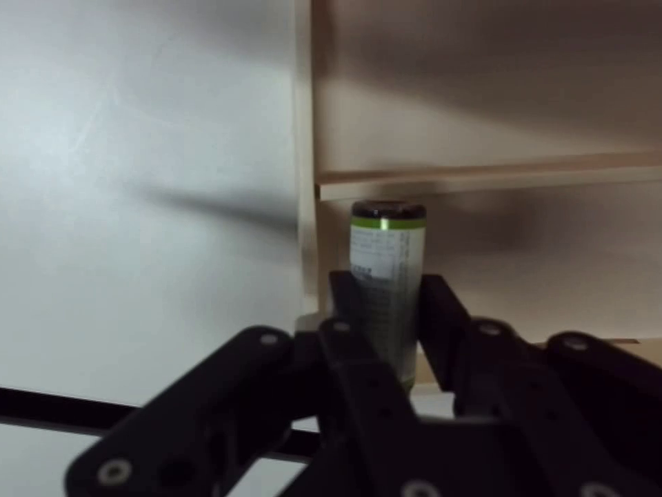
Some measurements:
[request] Straight-line distance, the spot at (430, 310) to the small white vial at (388, 252)? (in centimeters)
[reply] About 2.2 cm apart.
[request] what is distance between the spot at (416, 54) and the spot at (467, 448)
(in centimeters)
[reply] 16.7 cm or so.
[request] Quick one: depth of the spot at (416, 54)? (in centimeters)
[reply] The spot at (416, 54) sits about 21.2 cm away.
[request] I need to know if the small white vial at (388, 252) is closer than 8 cm to the camera. Return a boolean.
[reply] false
[request] Which is further into the scene, the spot at (212, 100) or the spot at (467, 448)?
[reply] The spot at (212, 100) is further.
[request] Along the viewing direction, how far away is the spot at (228, 161)? (in centimeters)
[reply] It's 21.5 cm away.
